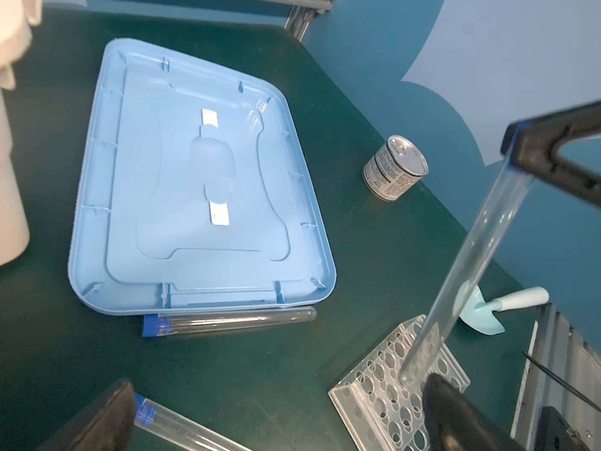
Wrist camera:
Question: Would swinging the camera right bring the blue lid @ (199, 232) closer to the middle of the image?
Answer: no

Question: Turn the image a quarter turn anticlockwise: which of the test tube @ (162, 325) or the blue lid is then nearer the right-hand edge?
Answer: the test tube

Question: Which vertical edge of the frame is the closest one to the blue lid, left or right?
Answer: left

